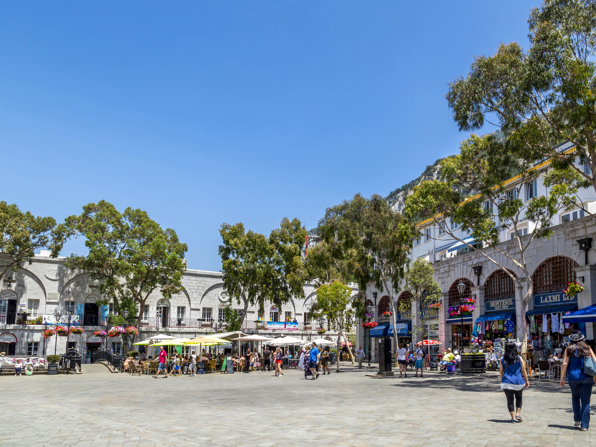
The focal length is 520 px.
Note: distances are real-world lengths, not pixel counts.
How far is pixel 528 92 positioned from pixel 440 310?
1885 cm

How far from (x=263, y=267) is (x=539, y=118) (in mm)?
28585

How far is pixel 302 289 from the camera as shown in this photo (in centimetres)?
4457

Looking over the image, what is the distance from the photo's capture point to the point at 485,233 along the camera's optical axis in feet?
71.6

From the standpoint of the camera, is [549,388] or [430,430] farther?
[549,388]

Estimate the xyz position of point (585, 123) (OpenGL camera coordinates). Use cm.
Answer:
(988, 344, -1757)

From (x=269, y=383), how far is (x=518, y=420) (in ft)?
46.8

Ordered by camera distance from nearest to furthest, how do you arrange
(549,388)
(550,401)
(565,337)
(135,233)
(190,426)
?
(190,426) → (550,401) → (549,388) → (565,337) → (135,233)

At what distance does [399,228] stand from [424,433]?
16.1 meters

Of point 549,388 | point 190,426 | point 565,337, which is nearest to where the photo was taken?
point 190,426

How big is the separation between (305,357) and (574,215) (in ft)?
56.8

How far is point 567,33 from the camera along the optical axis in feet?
60.7

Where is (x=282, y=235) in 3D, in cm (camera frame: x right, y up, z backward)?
(-135, -106, -4531)

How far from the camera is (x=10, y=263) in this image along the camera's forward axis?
136ft

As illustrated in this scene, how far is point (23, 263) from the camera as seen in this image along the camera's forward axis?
42686 millimetres

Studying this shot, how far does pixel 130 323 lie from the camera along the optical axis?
42.9 meters

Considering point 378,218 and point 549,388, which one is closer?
point 549,388

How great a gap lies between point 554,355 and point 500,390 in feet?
24.9

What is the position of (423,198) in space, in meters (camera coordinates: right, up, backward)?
(5.44, 1.09, -22.53)

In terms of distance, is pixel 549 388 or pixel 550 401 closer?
pixel 550 401

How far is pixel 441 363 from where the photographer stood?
27.3 meters

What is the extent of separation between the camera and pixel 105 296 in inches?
1715

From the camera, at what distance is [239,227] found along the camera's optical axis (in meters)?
46.0
